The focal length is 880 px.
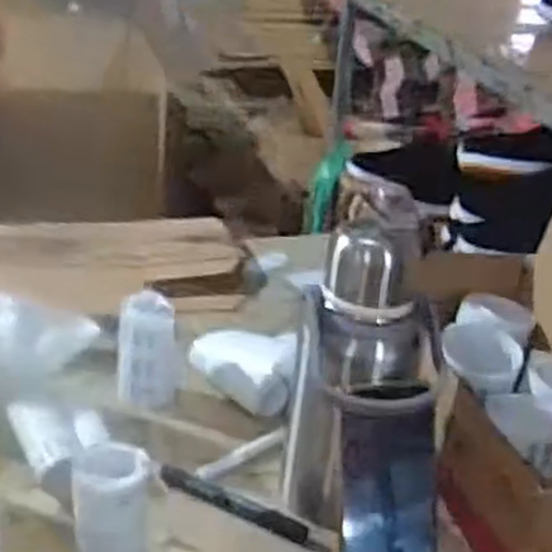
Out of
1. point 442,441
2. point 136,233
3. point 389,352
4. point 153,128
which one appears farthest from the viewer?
point 153,128

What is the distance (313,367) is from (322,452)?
0.068 metres

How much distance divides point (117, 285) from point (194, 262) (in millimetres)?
106

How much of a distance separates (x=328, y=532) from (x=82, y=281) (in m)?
0.511

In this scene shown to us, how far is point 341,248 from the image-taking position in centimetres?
64.1

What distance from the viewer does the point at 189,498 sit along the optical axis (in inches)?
27.87

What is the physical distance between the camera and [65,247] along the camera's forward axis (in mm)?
1152

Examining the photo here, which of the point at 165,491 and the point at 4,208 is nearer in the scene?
the point at 165,491

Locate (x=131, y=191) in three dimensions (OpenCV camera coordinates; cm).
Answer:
(-39.0, -22.6, 243.2)

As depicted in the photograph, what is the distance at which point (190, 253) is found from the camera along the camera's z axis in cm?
114.7

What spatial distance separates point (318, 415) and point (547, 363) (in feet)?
0.779

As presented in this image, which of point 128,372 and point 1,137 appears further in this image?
point 1,137

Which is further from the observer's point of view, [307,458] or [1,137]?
[1,137]

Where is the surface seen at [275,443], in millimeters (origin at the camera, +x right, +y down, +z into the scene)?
(-1, 146, 760)

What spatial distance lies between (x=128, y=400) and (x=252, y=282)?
1.111 ft

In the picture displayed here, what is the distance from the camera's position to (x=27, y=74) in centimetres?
248.9

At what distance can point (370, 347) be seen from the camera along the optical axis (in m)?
0.651

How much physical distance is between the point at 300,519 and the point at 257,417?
170 mm

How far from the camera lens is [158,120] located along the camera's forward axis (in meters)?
2.365

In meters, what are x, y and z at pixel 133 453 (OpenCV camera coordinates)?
(-0.099, 0.124, 0.615)

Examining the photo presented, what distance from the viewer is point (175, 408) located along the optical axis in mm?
847

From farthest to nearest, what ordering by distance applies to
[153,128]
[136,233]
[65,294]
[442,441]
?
[153,128]
[136,233]
[65,294]
[442,441]

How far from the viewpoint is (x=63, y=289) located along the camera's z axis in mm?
1037
